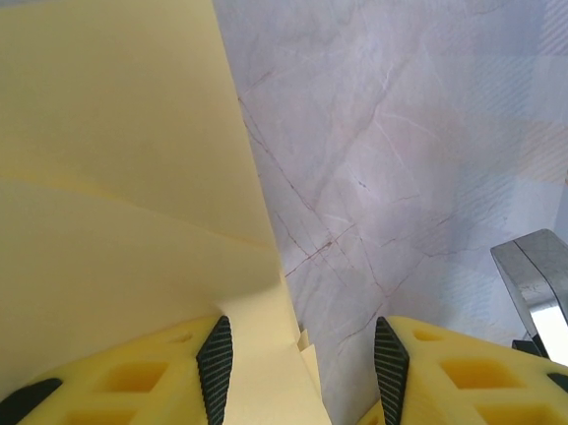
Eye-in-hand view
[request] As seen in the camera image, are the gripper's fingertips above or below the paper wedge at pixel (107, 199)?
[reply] below
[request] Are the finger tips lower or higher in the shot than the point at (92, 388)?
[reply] higher
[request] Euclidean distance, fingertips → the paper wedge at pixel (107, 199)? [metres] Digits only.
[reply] 0.054
